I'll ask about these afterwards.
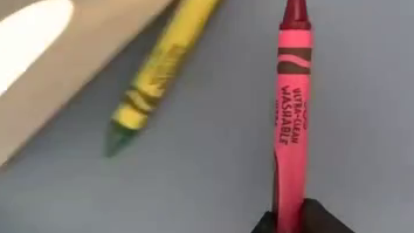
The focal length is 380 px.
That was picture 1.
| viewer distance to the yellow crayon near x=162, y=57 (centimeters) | 11.5 |
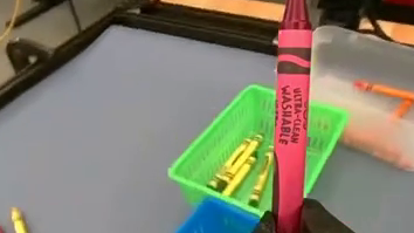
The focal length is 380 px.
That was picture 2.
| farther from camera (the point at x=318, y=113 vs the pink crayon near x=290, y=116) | point at x=318, y=113 |
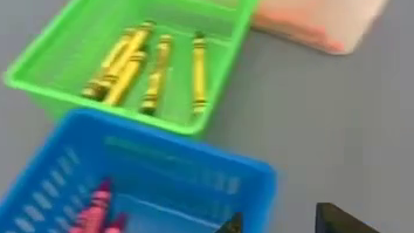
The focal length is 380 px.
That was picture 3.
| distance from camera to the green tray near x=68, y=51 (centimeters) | 25.4 |
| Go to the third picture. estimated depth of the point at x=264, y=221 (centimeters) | 16.4 |
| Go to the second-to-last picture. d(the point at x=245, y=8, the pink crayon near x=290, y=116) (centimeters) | 63.7 |
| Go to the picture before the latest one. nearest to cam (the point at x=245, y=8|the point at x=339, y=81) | point at x=339, y=81 |
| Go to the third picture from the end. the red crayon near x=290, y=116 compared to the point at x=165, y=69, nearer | red crayon near x=290, y=116 |
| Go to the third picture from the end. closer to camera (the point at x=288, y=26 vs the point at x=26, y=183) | point at x=288, y=26 |
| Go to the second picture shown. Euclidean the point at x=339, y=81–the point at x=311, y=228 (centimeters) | 44.1 |
